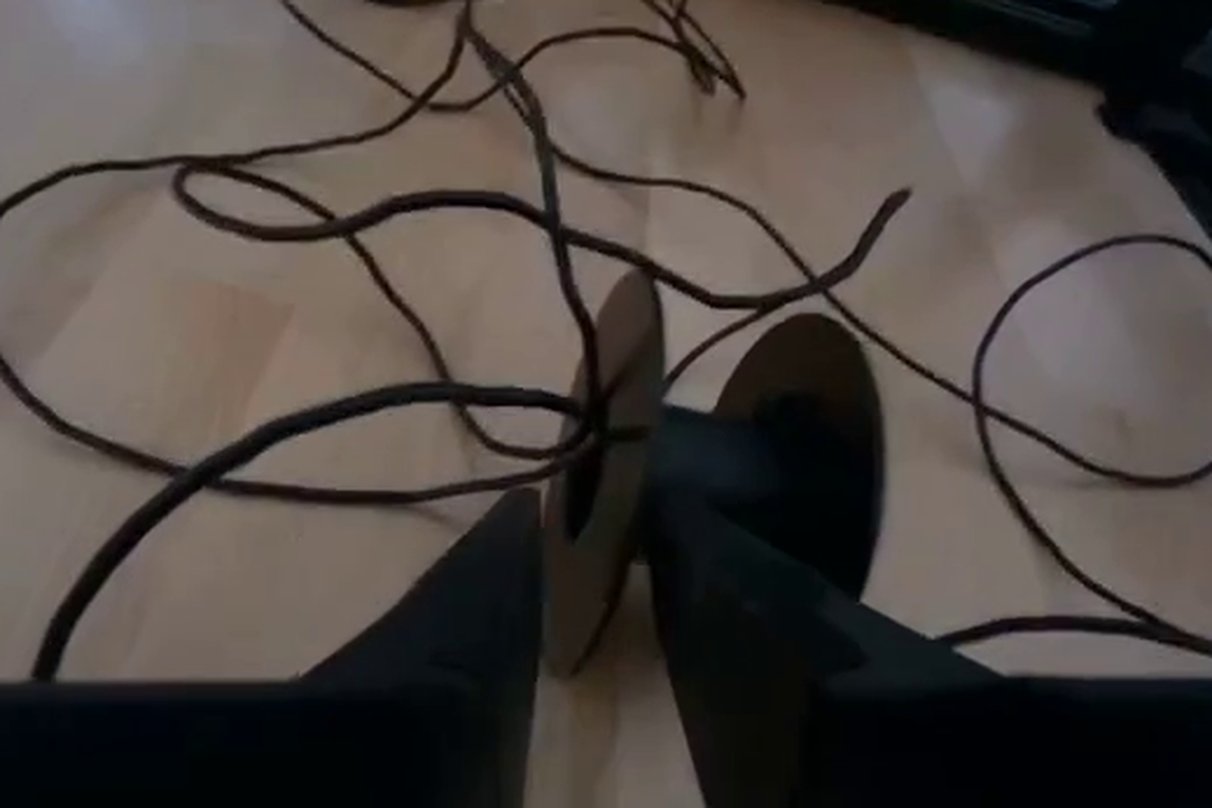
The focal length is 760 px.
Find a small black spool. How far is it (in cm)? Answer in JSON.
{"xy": [774, 456], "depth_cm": 12.3}
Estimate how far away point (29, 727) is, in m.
0.035
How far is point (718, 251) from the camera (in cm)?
23.5
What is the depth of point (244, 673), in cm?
13.0
